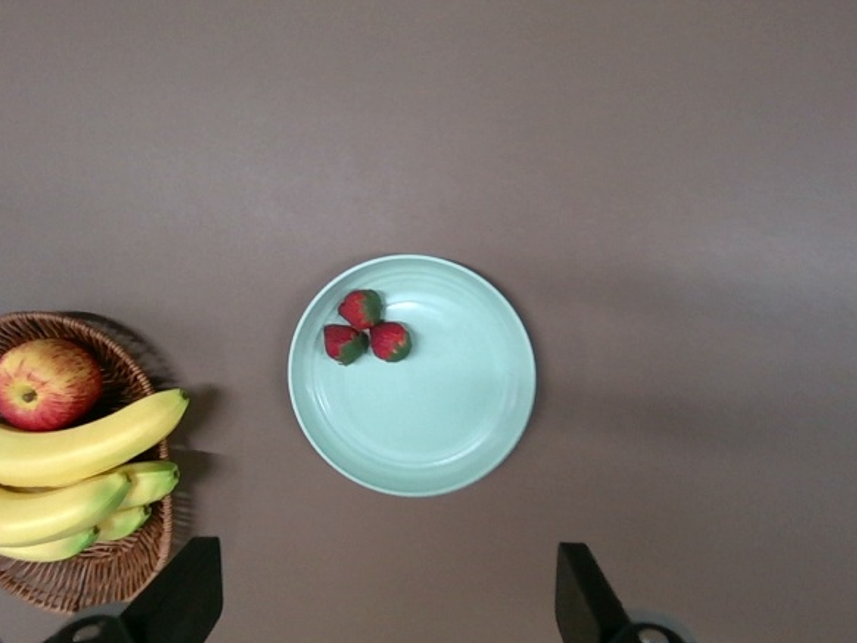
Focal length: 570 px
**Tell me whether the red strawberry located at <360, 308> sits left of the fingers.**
yes

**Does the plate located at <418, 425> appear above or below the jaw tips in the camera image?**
above

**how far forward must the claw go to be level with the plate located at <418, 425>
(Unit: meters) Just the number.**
0.320

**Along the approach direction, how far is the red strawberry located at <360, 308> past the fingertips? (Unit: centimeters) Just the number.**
28.4

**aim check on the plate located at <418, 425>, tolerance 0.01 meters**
no

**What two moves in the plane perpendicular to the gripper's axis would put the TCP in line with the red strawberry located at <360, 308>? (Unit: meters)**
left: 0.041, up: 0.077

